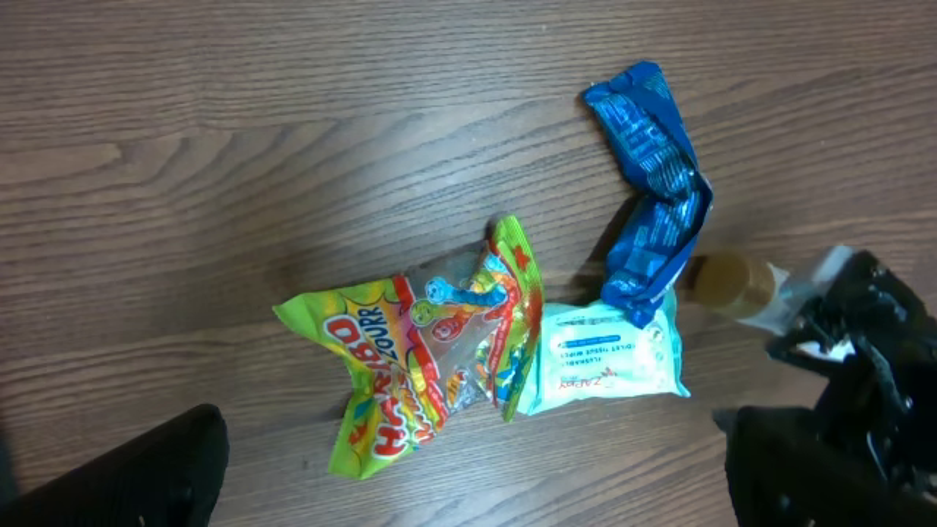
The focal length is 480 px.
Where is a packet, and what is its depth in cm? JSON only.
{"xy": [603, 359], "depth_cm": 33.1}
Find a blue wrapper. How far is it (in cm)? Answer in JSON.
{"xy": [633, 103], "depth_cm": 31.6}
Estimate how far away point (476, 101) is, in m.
0.33
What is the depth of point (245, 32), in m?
0.29
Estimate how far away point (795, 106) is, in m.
0.37
